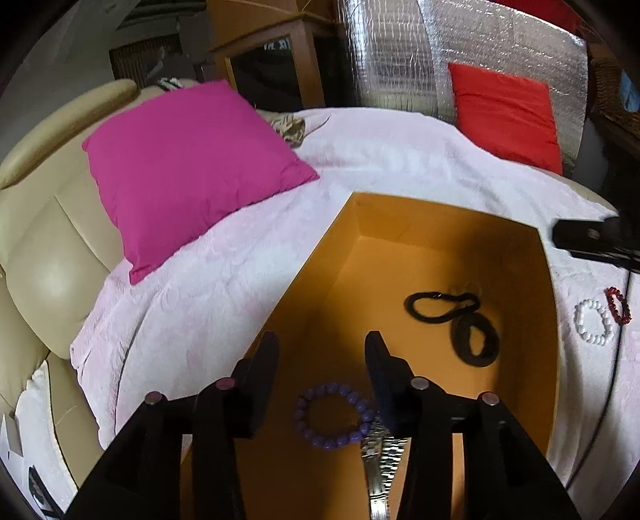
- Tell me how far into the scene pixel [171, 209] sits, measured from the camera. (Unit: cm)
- About 31.9 cm.
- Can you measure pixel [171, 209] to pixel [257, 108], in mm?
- About 718 mm.
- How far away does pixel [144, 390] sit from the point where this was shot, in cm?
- About 20.2 cm.
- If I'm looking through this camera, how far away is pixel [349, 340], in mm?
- About 199 mm.
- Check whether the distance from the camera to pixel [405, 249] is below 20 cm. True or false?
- False.
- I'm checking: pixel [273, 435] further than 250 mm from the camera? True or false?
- False.
